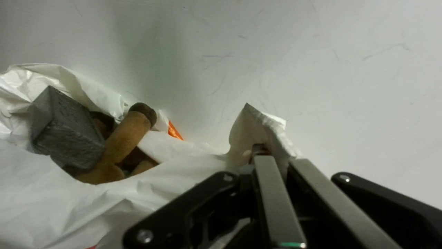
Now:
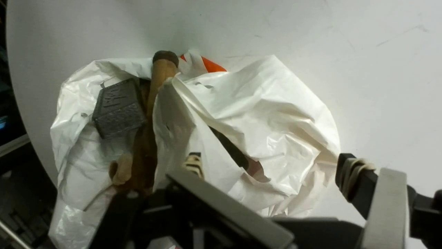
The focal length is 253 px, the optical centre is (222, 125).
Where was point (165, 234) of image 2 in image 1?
on the gripper
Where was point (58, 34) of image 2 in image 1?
[11, 14]
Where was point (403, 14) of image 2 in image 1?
[392, 32]
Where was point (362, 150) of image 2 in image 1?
hidden
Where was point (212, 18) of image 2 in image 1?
[198, 16]
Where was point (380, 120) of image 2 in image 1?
[368, 147]
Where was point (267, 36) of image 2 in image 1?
[254, 41]
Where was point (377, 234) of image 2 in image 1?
on the gripper
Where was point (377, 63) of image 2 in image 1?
[367, 80]
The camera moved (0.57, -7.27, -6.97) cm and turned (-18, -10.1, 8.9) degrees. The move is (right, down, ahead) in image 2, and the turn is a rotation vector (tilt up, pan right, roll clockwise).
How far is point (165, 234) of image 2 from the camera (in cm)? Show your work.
In image 1: it moves with the camera, so can't triangulate
Depth ≈ 11.3 cm
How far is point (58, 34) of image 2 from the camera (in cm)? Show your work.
In image 1: (11, 14)
Lens distortion: small
With the camera's turn undone = (11, 14) rotated by (18, 10.1, -8.9) degrees = (29, -39)
Parallax in y = -39 − 34 = -73 px
Pixels from centre = -39 − 125 = -164 px
Depth = (focal length × move down − pixels from centre × move ahead) ÷ parallax = (253 × (-7.27) − (-164) × (-6.97)) ÷ (-73) = (-1839.31 − 1143.08) ÷ (-73) = -2982.39 ÷ (-73) = 40.9 cm
